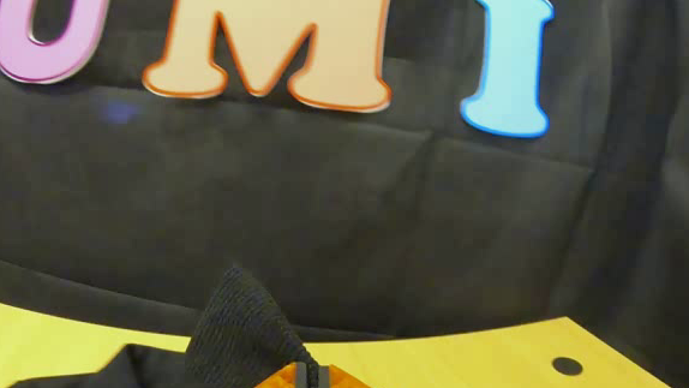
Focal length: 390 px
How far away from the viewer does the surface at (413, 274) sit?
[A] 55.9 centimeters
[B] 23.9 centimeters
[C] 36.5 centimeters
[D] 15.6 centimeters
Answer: [A] 55.9 centimeters
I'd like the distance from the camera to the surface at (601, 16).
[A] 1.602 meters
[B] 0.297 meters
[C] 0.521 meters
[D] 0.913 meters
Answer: [C] 0.521 meters
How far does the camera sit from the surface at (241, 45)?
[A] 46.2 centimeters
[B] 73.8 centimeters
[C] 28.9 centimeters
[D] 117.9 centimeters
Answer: [A] 46.2 centimeters
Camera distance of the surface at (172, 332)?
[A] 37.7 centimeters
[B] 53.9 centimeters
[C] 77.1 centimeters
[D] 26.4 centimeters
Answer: [B] 53.9 centimeters
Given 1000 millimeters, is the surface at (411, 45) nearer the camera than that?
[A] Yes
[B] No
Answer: [A] Yes
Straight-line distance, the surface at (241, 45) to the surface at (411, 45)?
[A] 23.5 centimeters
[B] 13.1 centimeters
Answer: [A] 23.5 centimeters
